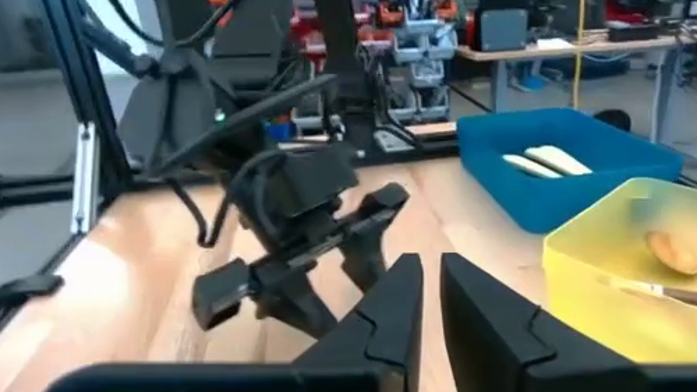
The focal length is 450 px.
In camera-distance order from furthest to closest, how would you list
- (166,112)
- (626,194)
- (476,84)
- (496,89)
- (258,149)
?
(476,84) > (496,89) > (626,194) > (258,149) > (166,112)

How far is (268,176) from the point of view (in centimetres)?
30.7

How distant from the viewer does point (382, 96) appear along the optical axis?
672mm

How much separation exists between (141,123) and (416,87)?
2.141 metres

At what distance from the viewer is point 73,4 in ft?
1.877

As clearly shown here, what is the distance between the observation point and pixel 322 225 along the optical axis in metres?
0.327

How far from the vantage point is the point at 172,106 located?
0.292 m

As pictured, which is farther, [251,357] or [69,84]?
[69,84]

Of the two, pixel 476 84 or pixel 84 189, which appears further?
pixel 476 84

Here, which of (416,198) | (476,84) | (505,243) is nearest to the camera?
(505,243)

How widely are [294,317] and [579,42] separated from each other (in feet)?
7.913

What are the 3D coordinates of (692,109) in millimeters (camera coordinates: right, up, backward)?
(2885, 725, -3502)

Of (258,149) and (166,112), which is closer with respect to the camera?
(166,112)

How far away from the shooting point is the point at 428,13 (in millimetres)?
2179

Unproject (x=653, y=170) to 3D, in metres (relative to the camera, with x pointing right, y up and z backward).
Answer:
(0.323, 0.026, -0.447)

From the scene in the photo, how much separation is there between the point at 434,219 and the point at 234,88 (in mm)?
281

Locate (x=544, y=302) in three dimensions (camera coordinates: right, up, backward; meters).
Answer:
(0.168, -0.091, -0.371)

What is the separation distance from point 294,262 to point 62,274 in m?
0.312

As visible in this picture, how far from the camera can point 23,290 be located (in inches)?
17.68

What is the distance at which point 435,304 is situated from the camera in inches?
15.06

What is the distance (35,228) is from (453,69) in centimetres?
215.2

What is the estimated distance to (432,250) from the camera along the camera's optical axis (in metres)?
0.459

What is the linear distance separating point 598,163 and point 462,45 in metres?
1.904
